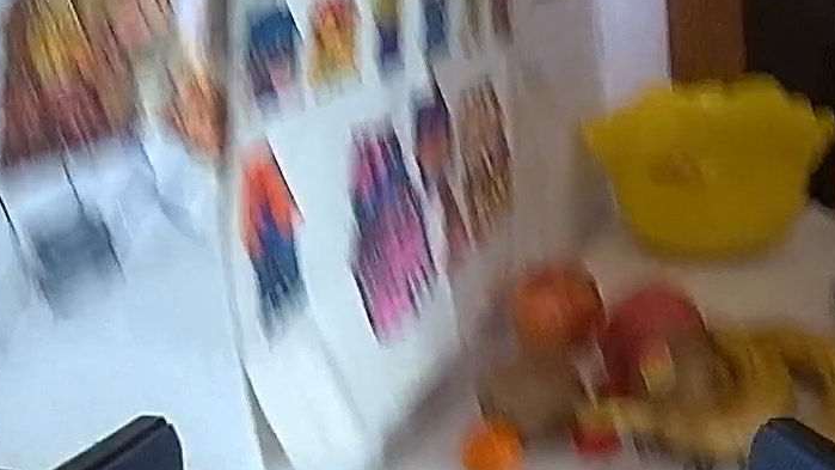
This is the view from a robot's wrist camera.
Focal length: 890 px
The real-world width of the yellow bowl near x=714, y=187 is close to 7.3 in.
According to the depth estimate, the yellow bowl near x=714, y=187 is 27.2 in from the camera.
